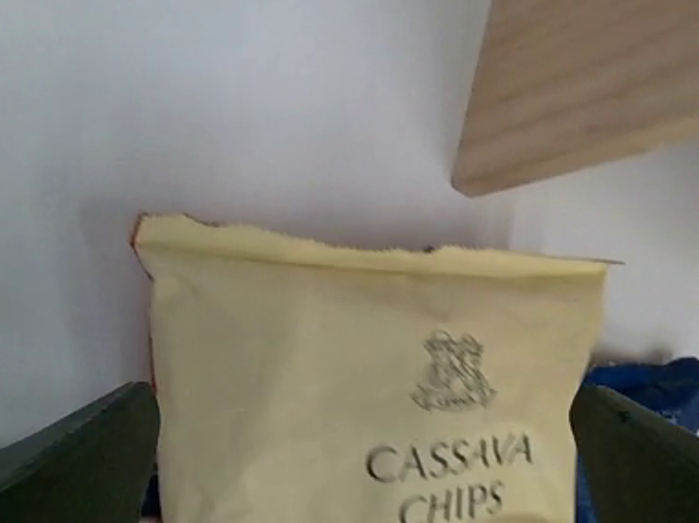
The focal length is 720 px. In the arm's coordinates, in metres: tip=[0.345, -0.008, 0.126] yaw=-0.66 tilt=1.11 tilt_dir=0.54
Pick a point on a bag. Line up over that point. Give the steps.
Bag: pixel (369, 450)
Going straight down, the gripper lands at: (214, 403)
Gap right in the picture ≈ 0.047 m
Gap up in the picture ≈ -0.014 m
Picture right, in the arm's axes = (cos(yaw), sin(yaw)) = (cos(-0.66), sin(-0.66)) = (0.790, -0.613)
Picture up, in the arm's axes = (-sin(yaw), cos(yaw)) = (0.613, 0.790)
Move = gap right × picture right + gap up × picture up = 0.047 × (0.790, -0.613) + (-0.014) × (0.613, 0.790) = (0.029, -0.040) m
New position = tip + move = (0.345, -0.008) + (0.029, -0.040) = (0.374, -0.048) m
Length of the move = √(0.029² + (-0.040)²) = 0.049 m
Lined up already (within 0.02 m)? 0.049 ≥ 0.02, so no
